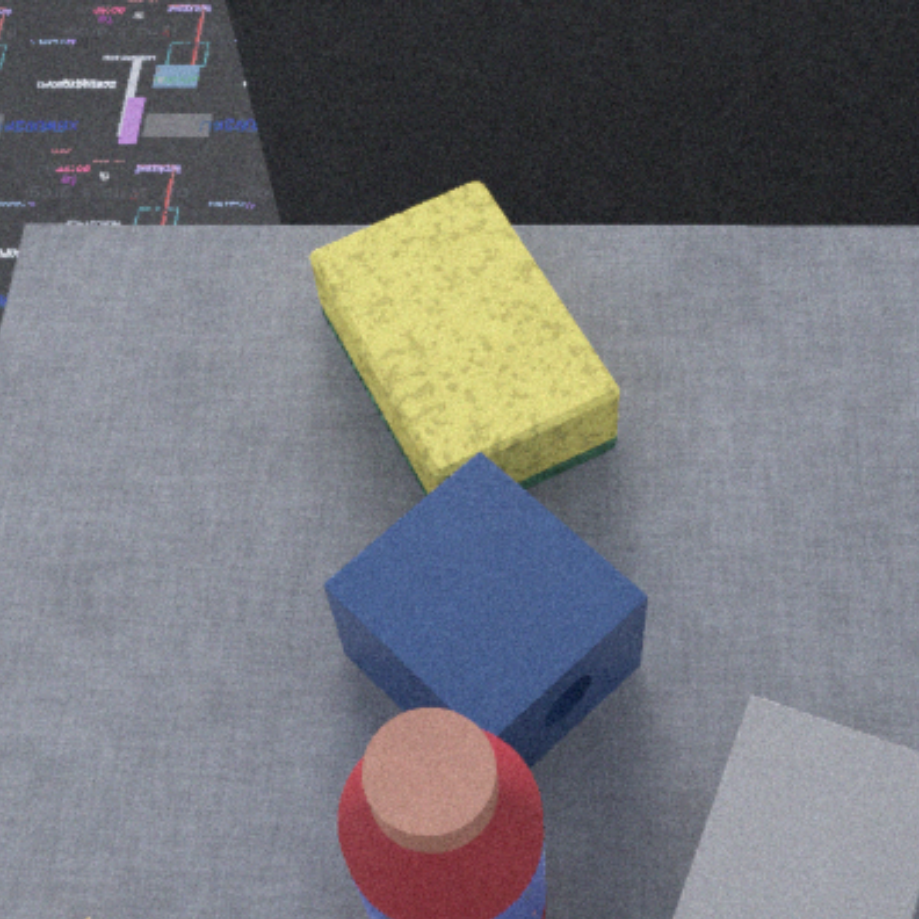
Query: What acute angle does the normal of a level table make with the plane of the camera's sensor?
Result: 59 degrees
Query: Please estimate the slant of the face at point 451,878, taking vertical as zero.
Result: 28 degrees
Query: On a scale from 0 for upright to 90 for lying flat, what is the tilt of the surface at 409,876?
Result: 28 degrees
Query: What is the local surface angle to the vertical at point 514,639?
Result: 90 degrees
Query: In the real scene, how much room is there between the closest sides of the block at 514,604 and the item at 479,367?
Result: 0.6 cm
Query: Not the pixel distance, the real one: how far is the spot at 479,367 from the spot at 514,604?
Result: 9.1 cm
